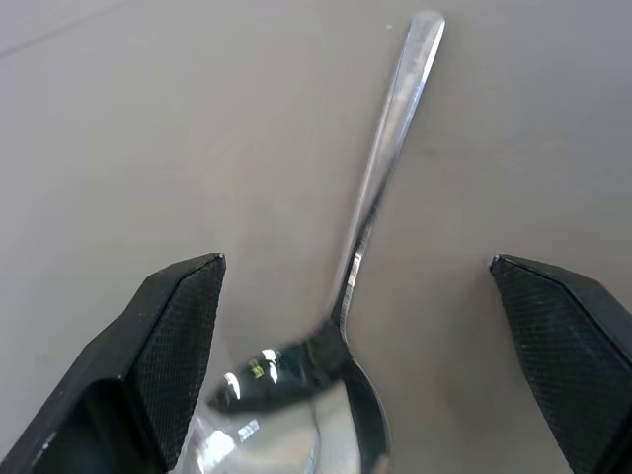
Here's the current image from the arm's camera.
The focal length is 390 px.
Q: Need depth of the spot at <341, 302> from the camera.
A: 10.3cm
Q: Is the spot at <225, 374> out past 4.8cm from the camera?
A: yes
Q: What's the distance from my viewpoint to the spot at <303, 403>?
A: 9.4cm
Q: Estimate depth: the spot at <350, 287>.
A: 10.3cm
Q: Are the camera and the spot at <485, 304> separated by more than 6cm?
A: yes
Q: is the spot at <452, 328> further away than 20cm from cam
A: no
